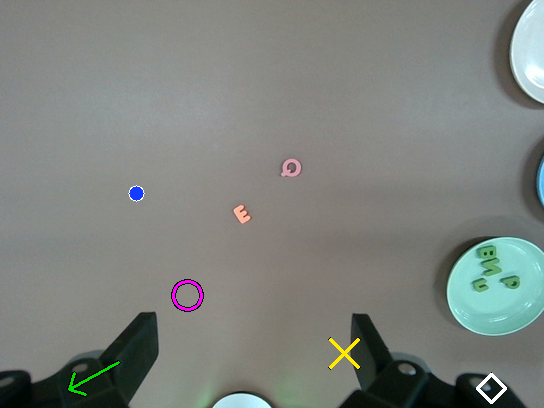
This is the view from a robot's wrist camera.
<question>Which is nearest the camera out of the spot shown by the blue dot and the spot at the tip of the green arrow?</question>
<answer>spot at the tip of the green arrow</answer>
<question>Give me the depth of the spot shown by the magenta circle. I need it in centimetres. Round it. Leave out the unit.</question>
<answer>65</answer>
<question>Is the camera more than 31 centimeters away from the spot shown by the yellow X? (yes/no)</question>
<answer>Yes</answer>
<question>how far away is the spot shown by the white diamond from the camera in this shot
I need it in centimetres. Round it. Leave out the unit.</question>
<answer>9</answer>
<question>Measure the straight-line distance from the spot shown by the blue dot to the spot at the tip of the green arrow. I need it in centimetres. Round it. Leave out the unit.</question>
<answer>56</answer>
